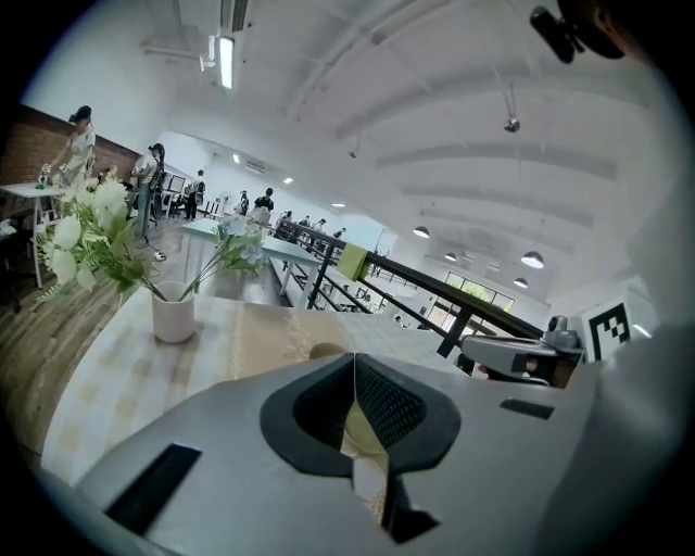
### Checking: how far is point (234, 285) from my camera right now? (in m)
1.78

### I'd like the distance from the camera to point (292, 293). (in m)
2.09

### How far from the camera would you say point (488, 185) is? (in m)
2.80

